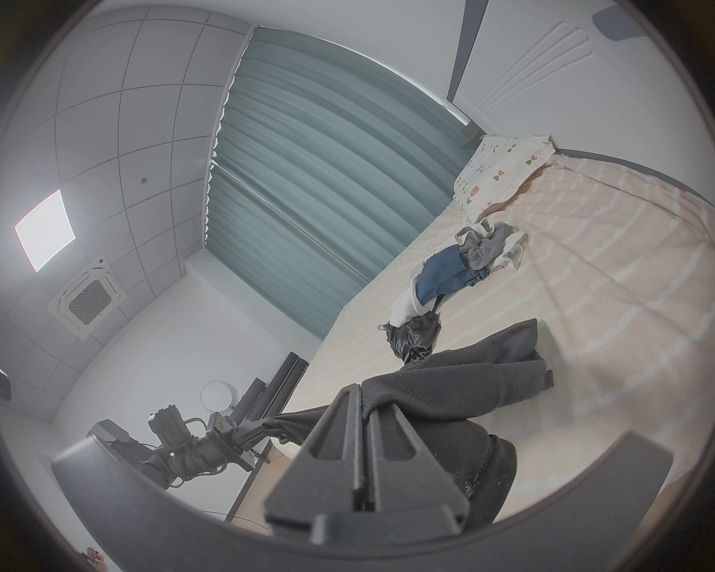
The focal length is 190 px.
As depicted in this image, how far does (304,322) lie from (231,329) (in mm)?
1223

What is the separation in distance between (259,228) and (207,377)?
2.309 meters

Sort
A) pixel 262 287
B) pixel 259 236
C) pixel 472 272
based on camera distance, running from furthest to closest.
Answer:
pixel 262 287, pixel 259 236, pixel 472 272

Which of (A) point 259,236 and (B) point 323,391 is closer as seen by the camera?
(B) point 323,391

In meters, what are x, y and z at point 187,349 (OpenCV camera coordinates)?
(-2.583, 0.976, 2.261)

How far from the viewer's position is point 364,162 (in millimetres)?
1467

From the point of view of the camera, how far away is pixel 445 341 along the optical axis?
17.48 inches

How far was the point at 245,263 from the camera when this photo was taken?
108.46 inches

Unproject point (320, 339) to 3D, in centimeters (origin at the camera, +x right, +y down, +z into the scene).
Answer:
(-64.0, 93.6, 324.6)

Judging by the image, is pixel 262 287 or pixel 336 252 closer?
pixel 336 252

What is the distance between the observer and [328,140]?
142.5cm

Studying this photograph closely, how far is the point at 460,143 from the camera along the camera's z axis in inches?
45.31

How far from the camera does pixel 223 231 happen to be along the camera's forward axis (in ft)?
8.239

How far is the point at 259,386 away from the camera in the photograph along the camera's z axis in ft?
7.632

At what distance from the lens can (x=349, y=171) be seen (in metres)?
1.549

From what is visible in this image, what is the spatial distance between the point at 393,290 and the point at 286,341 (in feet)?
8.116

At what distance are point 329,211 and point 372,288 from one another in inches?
35.06

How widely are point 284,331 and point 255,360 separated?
0.666 m

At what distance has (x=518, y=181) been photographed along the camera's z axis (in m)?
0.466

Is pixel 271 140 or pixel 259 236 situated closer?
pixel 271 140

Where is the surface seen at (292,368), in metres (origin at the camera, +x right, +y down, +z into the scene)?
(-0.994, 1.280, 2.751)

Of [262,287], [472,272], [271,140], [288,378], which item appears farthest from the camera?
[262,287]

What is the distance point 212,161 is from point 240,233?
41.77 inches
